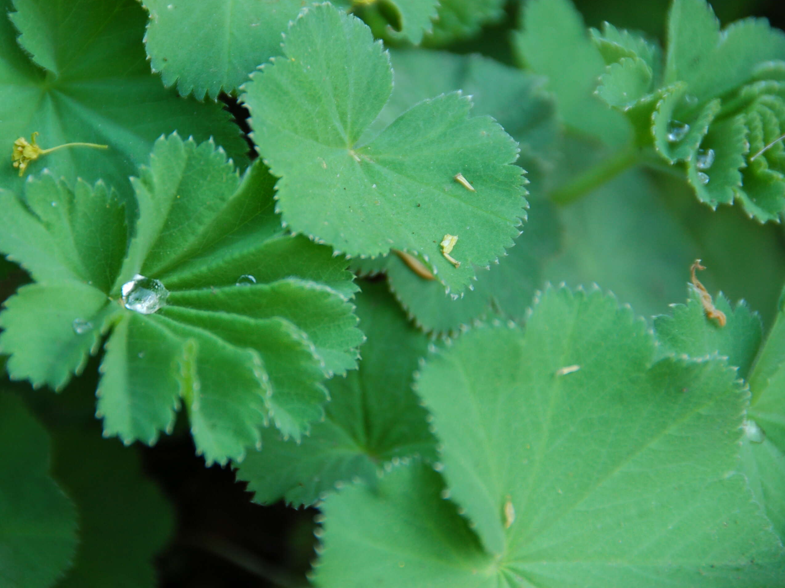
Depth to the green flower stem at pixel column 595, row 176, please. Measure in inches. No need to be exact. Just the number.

7

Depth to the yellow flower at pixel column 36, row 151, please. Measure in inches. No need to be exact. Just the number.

5

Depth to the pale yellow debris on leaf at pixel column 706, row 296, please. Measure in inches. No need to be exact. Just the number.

5

